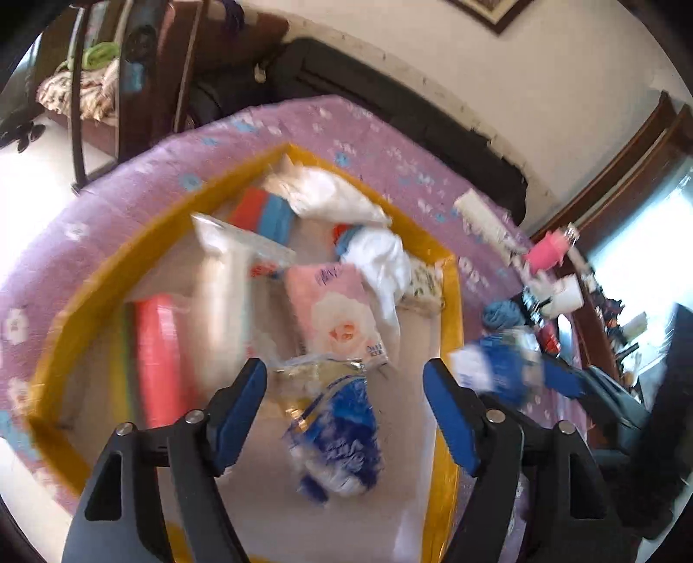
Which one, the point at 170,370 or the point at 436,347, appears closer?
the point at 170,370

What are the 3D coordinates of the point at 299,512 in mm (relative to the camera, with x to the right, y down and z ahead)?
(-26, 126, 111)

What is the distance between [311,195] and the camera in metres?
0.205

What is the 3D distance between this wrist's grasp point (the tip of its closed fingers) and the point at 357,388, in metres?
0.019

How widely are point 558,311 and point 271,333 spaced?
655 mm

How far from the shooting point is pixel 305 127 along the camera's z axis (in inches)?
14.74

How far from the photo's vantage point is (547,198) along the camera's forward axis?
1.483 meters

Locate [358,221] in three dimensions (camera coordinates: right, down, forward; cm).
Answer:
(1.1, -5.7, 21.0)

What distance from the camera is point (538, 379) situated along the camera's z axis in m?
0.136

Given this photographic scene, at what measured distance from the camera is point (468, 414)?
7.2cm

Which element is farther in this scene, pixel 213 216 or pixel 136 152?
pixel 136 152

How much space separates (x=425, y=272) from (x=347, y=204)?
0.111m

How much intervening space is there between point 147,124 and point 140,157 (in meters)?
0.545

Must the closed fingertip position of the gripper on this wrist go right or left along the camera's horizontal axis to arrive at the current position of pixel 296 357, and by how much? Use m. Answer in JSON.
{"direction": "left", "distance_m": 0.025}

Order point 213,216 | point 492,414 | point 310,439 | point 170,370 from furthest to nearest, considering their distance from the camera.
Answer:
point 213,216
point 310,439
point 170,370
point 492,414

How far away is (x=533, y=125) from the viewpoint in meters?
1.179

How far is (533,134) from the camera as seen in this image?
122.2 centimetres

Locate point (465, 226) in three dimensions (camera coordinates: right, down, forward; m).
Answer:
(0.243, -0.132, 0.490)

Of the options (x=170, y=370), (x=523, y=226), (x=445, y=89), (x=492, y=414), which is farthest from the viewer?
(x=523, y=226)

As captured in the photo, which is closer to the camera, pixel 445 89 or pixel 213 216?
pixel 213 216

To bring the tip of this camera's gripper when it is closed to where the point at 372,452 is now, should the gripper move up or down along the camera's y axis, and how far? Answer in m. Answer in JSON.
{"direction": "down", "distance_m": 0.053}

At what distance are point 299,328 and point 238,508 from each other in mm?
113

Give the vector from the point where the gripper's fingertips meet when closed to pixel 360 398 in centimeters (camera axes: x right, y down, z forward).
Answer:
(0.8, 2.2, 0.3)

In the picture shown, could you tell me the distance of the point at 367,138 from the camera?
493 mm

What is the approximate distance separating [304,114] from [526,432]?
0.521 m

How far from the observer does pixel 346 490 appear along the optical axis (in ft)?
0.383

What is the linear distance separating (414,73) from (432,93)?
173 millimetres
